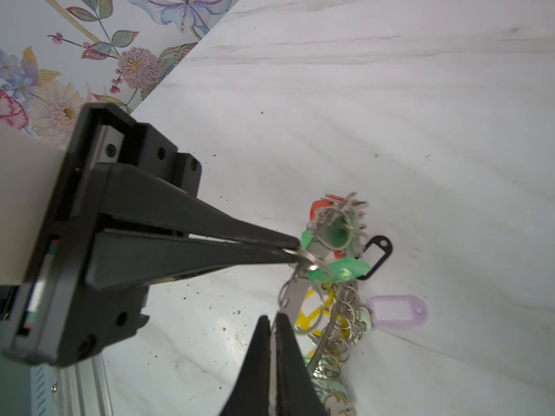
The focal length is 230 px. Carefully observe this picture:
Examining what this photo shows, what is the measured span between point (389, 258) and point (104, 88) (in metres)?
0.647

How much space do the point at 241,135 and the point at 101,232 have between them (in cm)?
29.8

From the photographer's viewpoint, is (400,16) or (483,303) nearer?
(483,303)

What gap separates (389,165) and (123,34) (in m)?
0.587

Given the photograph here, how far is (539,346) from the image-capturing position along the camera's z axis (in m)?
0.178

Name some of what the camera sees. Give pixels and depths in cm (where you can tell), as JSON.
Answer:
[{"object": "green tag", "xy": [340, 269]}, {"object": "keyring", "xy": [298, 299]}, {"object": "black tag", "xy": [377, 257], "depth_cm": 23.5}, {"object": "purple tag", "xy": [397, 311], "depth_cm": 21.5}]

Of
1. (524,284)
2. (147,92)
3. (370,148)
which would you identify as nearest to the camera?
(524,284)

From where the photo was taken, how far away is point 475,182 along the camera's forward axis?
22.6 centimetres

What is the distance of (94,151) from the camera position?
0.101 metres

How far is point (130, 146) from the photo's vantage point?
0.382 feet

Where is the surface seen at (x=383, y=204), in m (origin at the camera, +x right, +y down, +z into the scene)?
(0.112, -0.004, 0.250)

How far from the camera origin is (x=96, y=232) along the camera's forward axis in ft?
0.285

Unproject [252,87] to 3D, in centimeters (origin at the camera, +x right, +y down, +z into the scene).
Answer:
(-4.5, -19.6, 39.3)

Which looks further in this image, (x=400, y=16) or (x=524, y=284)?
(x=400, y=16)

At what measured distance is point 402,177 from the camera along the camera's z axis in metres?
0.252

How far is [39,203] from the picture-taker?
0.088 metres

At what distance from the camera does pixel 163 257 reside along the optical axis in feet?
0.291

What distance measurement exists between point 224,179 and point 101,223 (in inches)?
10.19
